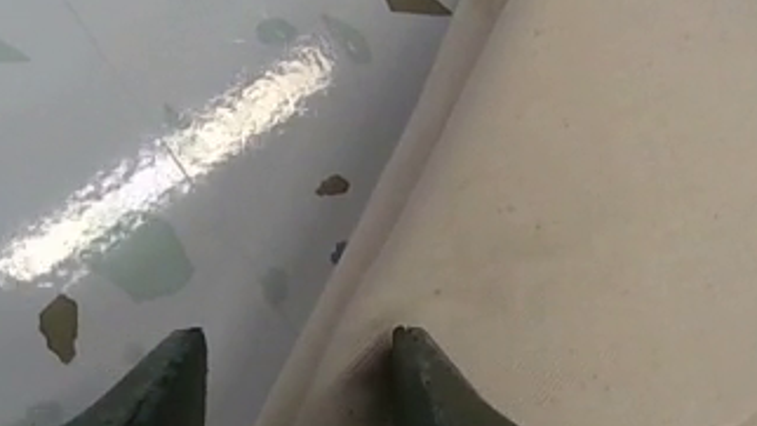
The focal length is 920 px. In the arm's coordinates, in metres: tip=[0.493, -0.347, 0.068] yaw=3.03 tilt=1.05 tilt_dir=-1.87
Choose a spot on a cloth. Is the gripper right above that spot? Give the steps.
Cloth: at (673, 241)
Going straight down, the gripper lands at: (231, 346)
Gap right in the image ≈ 0.079 m
Gap up in the image ≈ 0.020 m
Image right, in the arm's axes = (cos(yaw), sin(yaw)) = (cos(3.03), sin(3.03)) = (-0.994, 0.111)
Image up, in the arm's axes = (-sin(yaw), cos(yaw)) = (-0.111, -0.994)
Move = gap right * image right + gap up * image up = 0.079 * (-0.994, 0.111) + 0.020 * (-0.111, -0.994) = (-0.081, -0.011) m
Goal = tip + move = (0.493, -0.347) + (-0.081, -0.011) = (0.412, -0.358) m
Length of the move = sqrt((-0.081)^2 + (-0.011)^2) = 0.082 m
Lined up (within 0.02 m)? 0.082 >= 0.02, so no
